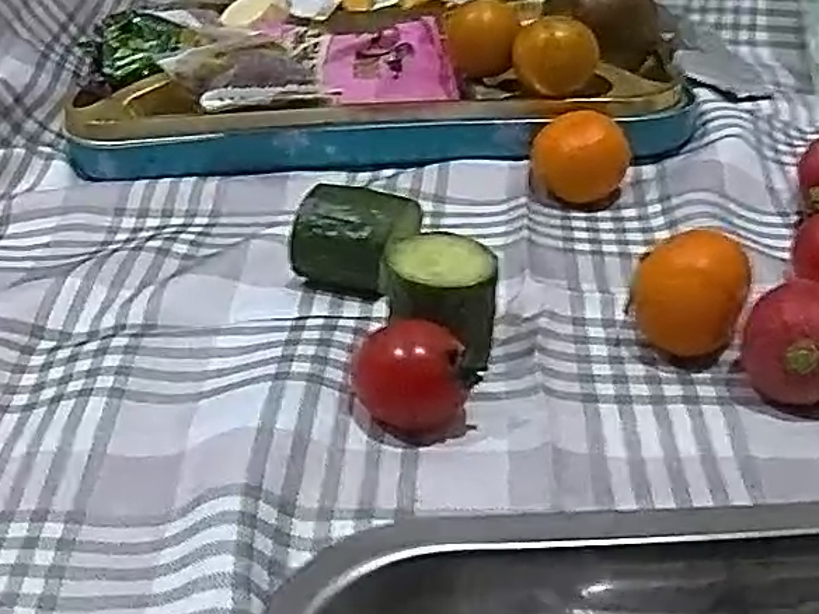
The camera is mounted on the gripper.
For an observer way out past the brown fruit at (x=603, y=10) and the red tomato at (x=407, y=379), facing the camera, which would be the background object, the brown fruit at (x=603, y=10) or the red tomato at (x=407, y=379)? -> the red tomato
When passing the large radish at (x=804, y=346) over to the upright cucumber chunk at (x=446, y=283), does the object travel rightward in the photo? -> no
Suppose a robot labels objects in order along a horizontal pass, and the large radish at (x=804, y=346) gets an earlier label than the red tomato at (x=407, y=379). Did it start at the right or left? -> right
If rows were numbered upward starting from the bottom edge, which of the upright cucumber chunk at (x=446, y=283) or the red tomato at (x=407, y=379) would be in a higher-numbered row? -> the upright cucumber chunk
